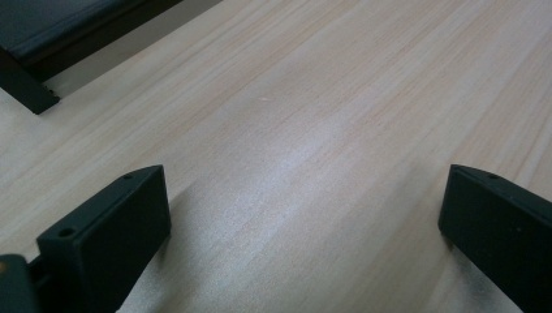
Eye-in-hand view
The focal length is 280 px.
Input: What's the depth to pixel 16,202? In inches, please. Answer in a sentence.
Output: Pixel 16,202 is at a depth of 4.9 in.
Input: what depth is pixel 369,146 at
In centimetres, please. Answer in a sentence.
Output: The range from the camera to pixel 369,146 is 13.6 cm.
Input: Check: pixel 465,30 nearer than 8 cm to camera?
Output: no
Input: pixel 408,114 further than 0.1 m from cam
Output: yes
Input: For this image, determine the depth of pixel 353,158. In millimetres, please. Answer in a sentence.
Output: Pixel 353,158 has a depth from the camera of 133 mm.
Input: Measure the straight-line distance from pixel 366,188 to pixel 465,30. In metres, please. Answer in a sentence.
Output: The distance separating pixel 366,188 and pixel 465,30 is roughly 0.132 m.
